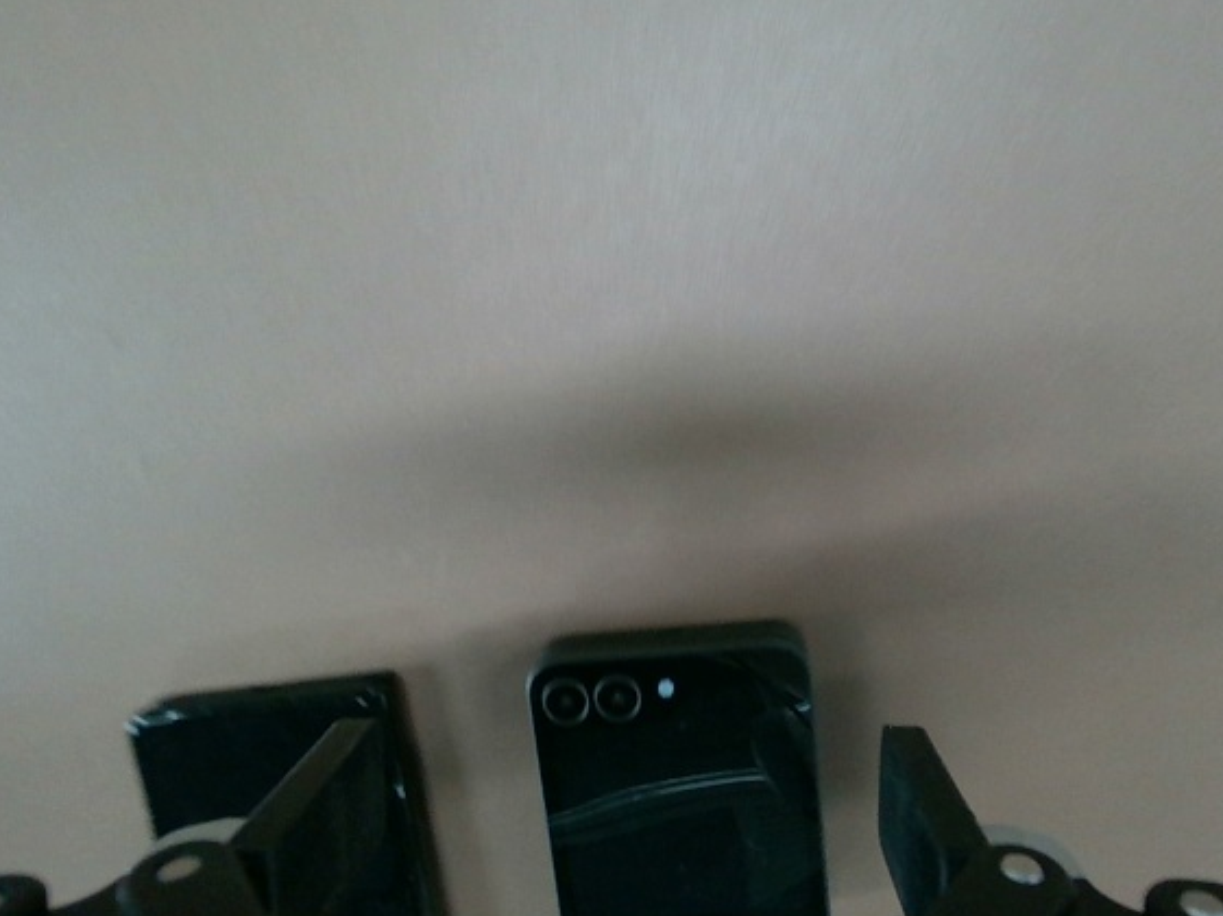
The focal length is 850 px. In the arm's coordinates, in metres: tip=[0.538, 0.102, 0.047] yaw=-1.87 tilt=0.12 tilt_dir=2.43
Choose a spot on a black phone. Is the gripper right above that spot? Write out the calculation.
Black phone: pixel (672, 731)
Going straight down, the gripper lands at: (656, 625)
Error right in the image ≈ 0.004 m
Error up in the image ≈ -0.025 m
Image right, in the arm's axes = (cos(yaw), sin(yaw)) = (cos(-1.87), sin(-1.87)) = (-0.295, -0.956)
Image up, in the arm's axes = (-sin(yaw), cos(yaw)) = (0.956, -0.295)
Move = error right * image right + error up * image up = 0.004 * (-0.295, -0.956) + (-0.025) * (0.956, -0.295) = (-0.025, 0.004) m
Goal = tip + move = (0.538, 0.102) + (-0.025, 0.004) = (0.513, 0.106) m
Length of the move = sqrt((-0.025)^2 + 0.004^2) = 0.025 m
Lined up (within 0.02 m)? 0.025 >= 0.02, so no
